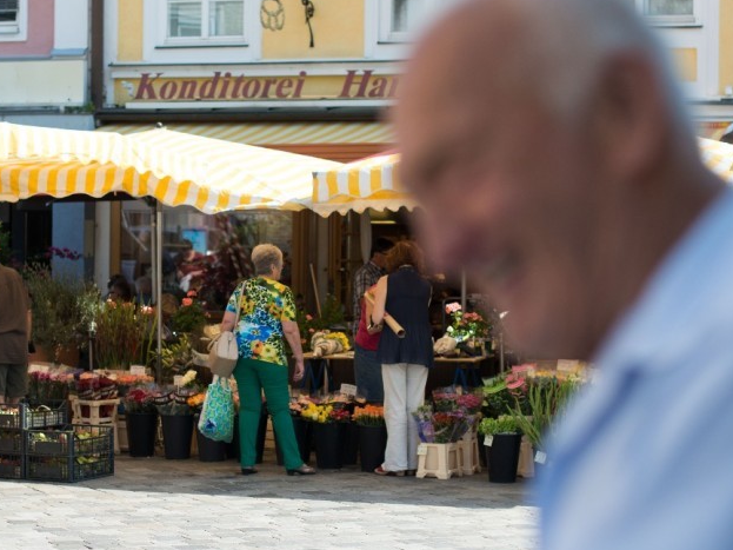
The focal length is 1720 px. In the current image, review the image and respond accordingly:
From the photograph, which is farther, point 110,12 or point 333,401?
point 110,12

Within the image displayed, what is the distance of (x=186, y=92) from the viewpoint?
20914 millimetres

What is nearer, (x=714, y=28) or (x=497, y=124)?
(x=497, y=124)

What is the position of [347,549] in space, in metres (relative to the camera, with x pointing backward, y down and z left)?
(-9.71, 1.55, 0.11)

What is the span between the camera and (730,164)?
13.2 m

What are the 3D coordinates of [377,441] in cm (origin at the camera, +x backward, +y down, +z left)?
(-1421, 137, -9)

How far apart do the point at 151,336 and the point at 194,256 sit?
4.38 meters

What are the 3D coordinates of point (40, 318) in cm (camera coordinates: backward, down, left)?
(-1670, 42, 319)

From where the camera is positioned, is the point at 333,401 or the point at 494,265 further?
the point at 333,401

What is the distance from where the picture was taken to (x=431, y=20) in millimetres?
1301

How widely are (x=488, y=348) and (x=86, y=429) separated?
387 centimetres

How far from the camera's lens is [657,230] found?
1272 mm

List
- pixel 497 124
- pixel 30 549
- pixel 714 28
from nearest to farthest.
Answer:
pixel 497 124 < pixel 30 549 < pixel 714 28

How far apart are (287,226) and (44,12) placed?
405cm

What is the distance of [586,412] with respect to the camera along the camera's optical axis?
1.22m

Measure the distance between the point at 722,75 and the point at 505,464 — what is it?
25.1 feet

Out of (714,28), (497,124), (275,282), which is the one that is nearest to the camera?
(497,124)

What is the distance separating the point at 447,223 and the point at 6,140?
39.8 feet

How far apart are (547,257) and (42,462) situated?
12344mm

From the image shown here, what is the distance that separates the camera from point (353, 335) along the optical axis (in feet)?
54.8

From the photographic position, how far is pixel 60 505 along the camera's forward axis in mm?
11579

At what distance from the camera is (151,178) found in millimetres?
13896

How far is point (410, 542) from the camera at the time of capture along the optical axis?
1008 centimetres
